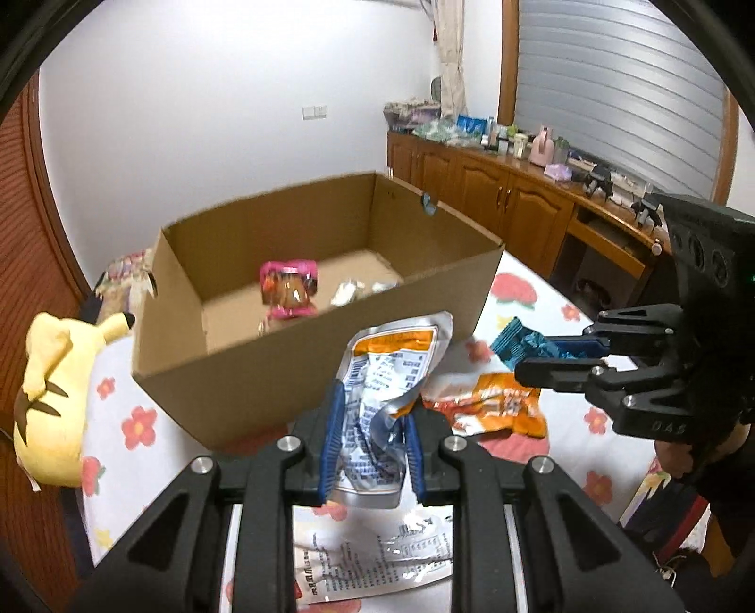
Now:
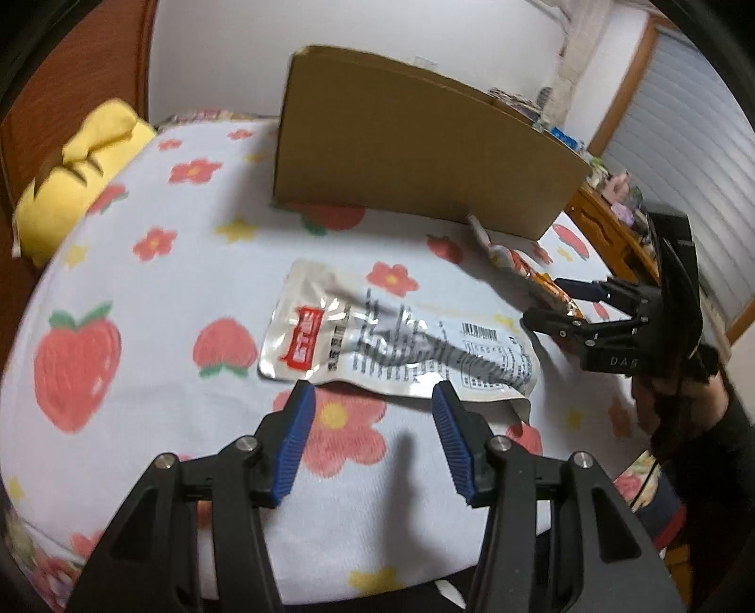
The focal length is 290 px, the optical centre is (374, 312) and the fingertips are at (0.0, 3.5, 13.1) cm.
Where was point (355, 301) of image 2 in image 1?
[308, 548]
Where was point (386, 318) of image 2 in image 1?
[334, 556]
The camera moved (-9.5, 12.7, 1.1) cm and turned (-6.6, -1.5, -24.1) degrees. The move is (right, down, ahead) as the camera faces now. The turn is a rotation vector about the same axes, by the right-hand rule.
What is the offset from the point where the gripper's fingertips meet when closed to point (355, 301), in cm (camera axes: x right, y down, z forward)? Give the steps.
Match in image 1: (308, 548)
Lens distortion: too large to triangulate
Depth: about 16.4 cm
Right of the camera = (x - centre x) * depth / focal length = (355 - 374) * 16.4 / 290 = -1.1 cm
Down from the camera = (y - centre y) * depth / focal length = (301 - 312) * 16.4 / 290 = -0.6 cm
From the fingertips = (right, down, depth) - fingertips = (-1.1, -0.6, 16.4) - (0.0, 3.5, 13.1) = (-1.1, -4.1, 3.3) cm
Between the fingers? no
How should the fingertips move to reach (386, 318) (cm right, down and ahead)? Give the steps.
Match in image 1: (334, 556)
Lens distortion: too large to triangulate
Depth: about 15.9 cm
Right of the camera = (x - centre x) * depth / focal length = (386 - 374) * 15.9 / 290 = 0.7 cm
Down from the camera = (y - centre y) * depth / focal length = (318 - 312) * 15.9 / 290 = 0.3 cm
From the fingertips = (right, down, depth) - fingertips = (0.7, 0.3, 15.9) - (0.0, 3.5, 13.1) = (0.7, -3.2, 2.8) cm
Between the fingers? no
